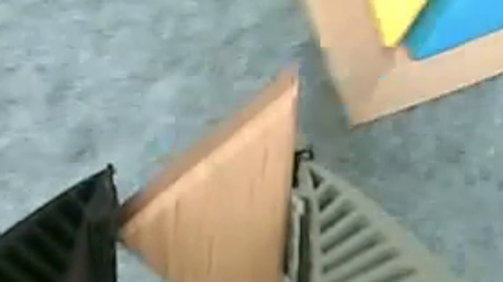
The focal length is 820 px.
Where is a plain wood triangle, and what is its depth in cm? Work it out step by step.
Position in the image: (205, 225)
Edges: (125, 205), (286, 217)
Apparent size = √((286 - 125)² + (217 - 205)²) = 161 px
Physical size ≈ 2.4 cm
Depth = focal length · physical size / apparent size = 820 · 2.4 / 161 = 12.2 cm
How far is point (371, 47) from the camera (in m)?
0.139
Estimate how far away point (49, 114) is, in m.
0.152
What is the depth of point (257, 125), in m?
0.111
